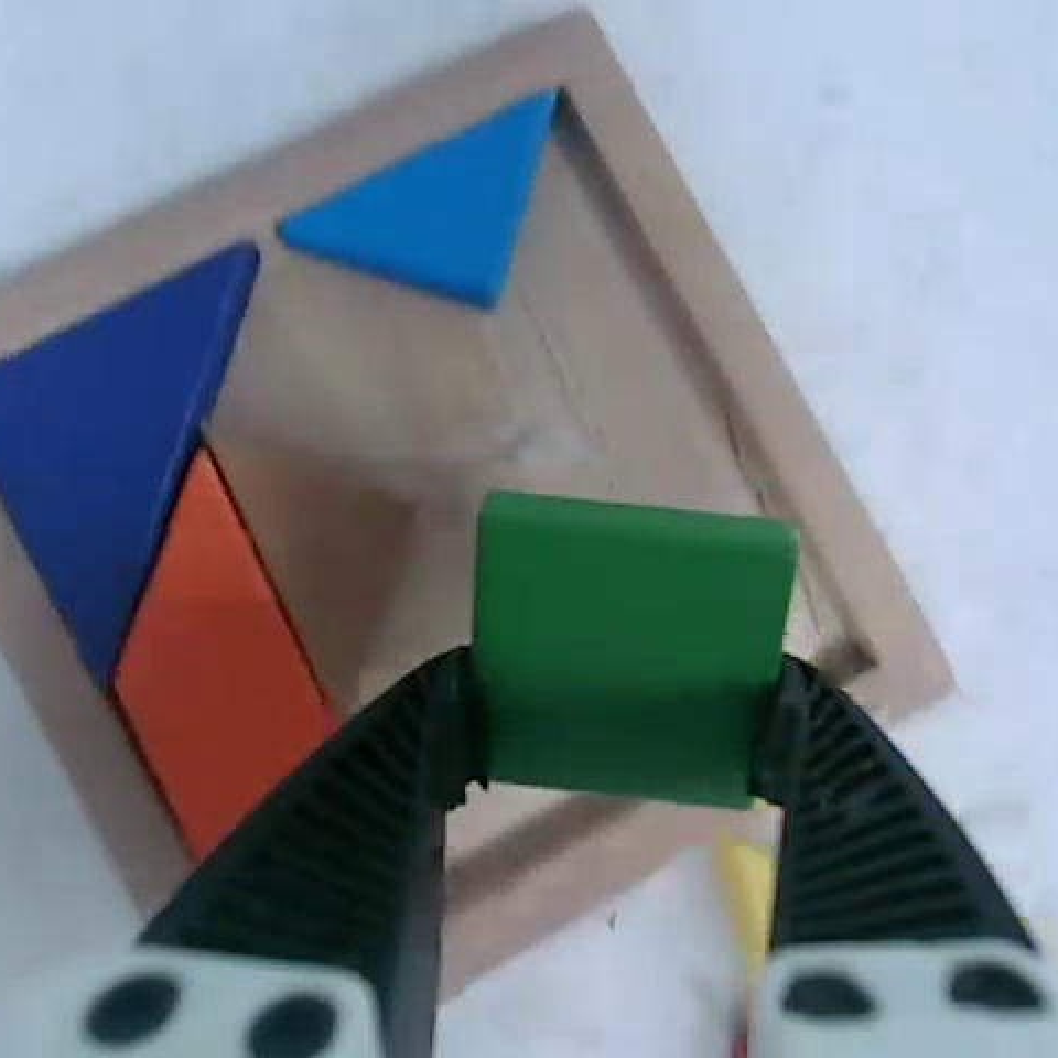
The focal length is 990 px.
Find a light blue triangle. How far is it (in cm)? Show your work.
Location: (430, 199)
Edge pixels: (412, 154), (490, 307)
Size in pixels = sqrt((490 - 412)^2 + (307 - 154)^2) = 172 px
Physical size: about 2.6 cm
Depth = focal length * physical size / size in pixels = 990 * 2.6 / 172 = 15.0 cm
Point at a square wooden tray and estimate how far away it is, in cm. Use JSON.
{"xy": [675, 208], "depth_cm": 15.9}
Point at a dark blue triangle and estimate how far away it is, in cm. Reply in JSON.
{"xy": [91, 430], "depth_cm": 14.8}
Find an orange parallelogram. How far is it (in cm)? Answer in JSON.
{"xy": [219, 660], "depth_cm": 14.8}
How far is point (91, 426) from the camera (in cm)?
14.8
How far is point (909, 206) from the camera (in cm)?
16.9
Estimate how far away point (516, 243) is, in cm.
15.6
